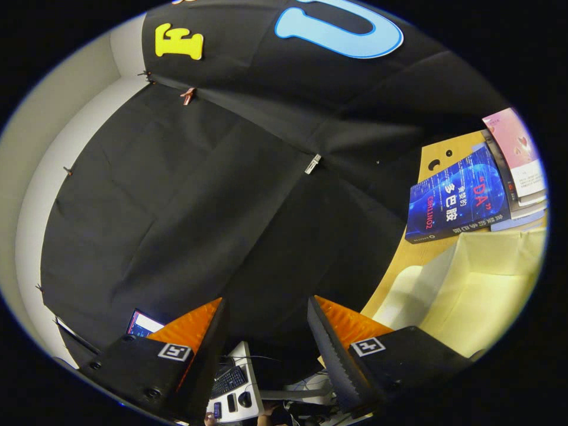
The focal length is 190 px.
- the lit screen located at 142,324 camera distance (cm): 45.4
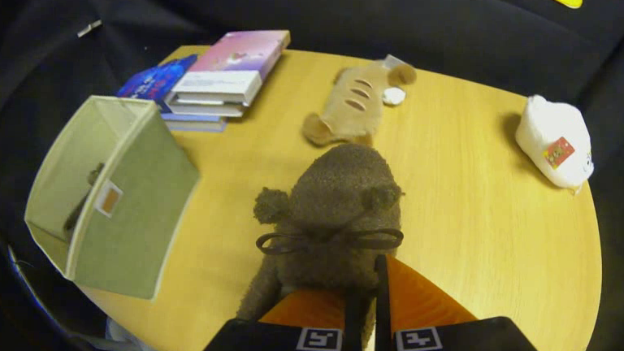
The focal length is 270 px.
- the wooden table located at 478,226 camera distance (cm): 32.5
